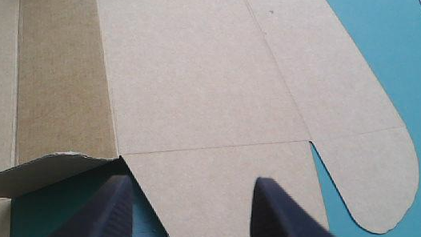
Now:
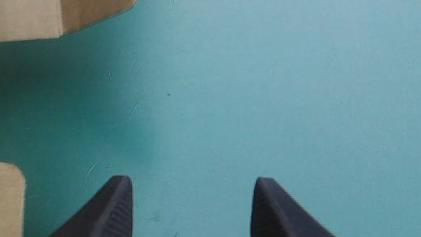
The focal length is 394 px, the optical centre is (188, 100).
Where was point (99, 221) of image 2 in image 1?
on the gripper
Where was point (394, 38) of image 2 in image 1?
[375, 17]
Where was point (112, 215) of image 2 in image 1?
on the gripper
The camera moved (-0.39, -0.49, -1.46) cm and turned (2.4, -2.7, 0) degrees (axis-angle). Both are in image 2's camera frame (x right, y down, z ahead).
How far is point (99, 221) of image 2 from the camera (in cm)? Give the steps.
Same point in image 1: it moves with the camera, so can't triangulate
Depth by eye ≈ 9.0 cm
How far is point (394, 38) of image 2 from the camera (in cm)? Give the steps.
Same point in image 1: (375, 17)
Lens distortion: small
Without the rotation = (375, 17) rotated by (-2.4, 2.7, 0) degrees = (397, 32)
Parallax in y = 32 - 38 = -6 px, too small to triangulate
Depth by eye ≈ 49.9 cm
